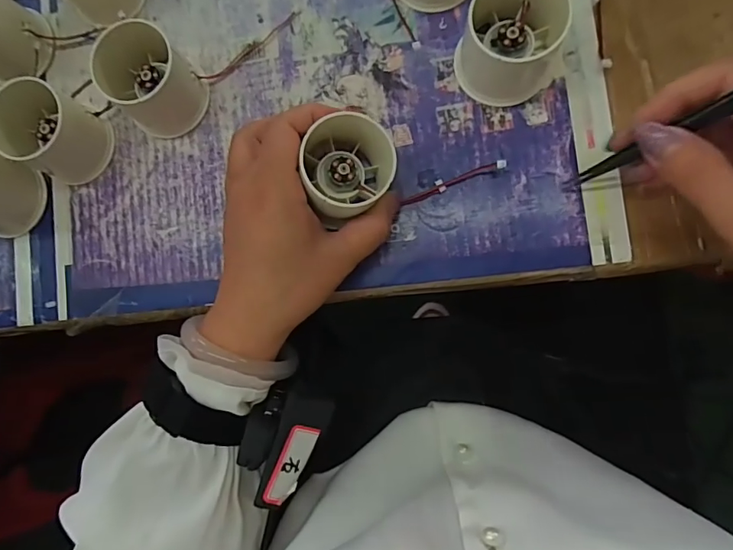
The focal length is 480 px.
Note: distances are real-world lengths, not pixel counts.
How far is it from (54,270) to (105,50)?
14.8 cm

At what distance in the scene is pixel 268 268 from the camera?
0.250 meters

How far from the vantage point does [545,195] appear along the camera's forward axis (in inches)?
11.63

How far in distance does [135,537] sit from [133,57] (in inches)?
11.19

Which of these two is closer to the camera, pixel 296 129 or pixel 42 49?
pixel 296 129

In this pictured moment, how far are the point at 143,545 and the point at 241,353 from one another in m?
0.115

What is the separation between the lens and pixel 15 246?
0.316 metres

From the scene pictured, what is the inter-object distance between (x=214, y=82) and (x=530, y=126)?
20.4 centimetres

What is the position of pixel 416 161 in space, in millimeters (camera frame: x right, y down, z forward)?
(30, -71, 303)

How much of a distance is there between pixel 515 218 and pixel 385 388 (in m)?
0.147

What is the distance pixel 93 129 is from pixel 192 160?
6.6 cm

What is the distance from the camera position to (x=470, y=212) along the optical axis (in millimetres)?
298

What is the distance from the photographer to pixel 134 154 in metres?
0.314

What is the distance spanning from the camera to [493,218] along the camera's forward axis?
29.7 cm

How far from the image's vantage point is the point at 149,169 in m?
0.313

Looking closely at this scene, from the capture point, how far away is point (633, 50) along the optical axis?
0.296 metres

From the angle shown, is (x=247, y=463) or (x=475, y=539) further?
(x=247, y=463)

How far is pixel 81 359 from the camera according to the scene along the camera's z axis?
0.775 m

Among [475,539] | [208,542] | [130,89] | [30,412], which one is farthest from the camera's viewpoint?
[30,412]

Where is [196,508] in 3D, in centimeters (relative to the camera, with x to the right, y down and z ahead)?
(-9.4, 12.7, 25.8)

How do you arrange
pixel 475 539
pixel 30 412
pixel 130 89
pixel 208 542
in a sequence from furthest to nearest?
1. pixel 30 412
2. pixel 130 89
3. pixel 208 542
4. pixel 475 539

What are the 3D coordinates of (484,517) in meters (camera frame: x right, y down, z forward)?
(0.057, 0.119, 0.243)
